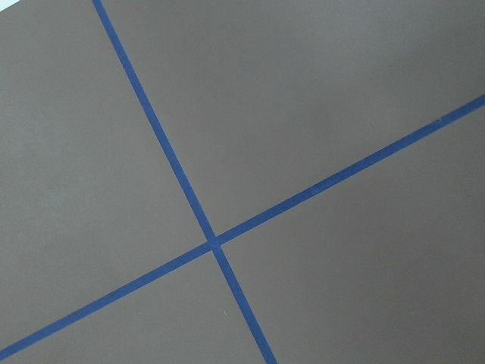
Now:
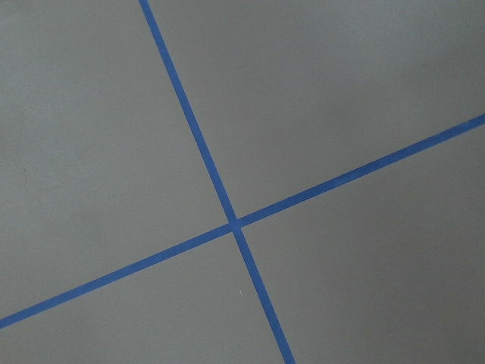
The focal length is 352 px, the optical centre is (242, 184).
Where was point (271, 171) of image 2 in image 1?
[247, 184]
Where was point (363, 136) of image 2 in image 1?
[337, 141]
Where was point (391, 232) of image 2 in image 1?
[373, 237]
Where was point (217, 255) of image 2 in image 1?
[198, 275]
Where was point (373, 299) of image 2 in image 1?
[362, 309]
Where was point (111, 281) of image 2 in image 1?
[91, 312]
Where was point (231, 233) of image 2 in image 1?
[211, 252]
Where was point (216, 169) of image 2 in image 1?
[190, 187]
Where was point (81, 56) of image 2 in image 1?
[46, 83]
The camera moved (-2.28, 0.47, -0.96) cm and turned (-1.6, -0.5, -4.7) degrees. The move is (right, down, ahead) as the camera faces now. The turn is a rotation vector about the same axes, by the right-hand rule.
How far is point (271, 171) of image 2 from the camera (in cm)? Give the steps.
In image 1: (247, 184)
Lens distortion: small
Without the rotation = (247, 184) rotated by (1.6, 0.5, 4.7) degrees = (250, 175)
Shift in x = 250 - 271 = -21 px
Pixels from centre = 250 - 242 = 8 px
Depth = (focal length · move right - pixels from centre · move ahead) / shift = (352 · (-2.28) - 8 · (-0.96)) / (-21) = (-802.56 - (-7.68)) / (-21) = -794.88 / (-21) = 37.9 cm
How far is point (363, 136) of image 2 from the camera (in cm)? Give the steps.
In image 1: (337, 141)
Lens distortion: small
Without the rotation = (337, 141) rotated by (1.6, 0.5, 4.7) degrees = (344, 139)
Shift in x = 344 - 363 = -19 px
Pixels from centre = 344 - 242 = 102 px
Depth = (focal length · move right - pixels from centre · move ahead) / shift = (352 · (-2.28) - 102 · (-0.96)) / (-19) = (-802.56 - (-97.92)) / (-19) = -704.64 / (-19) = 37.1 cm
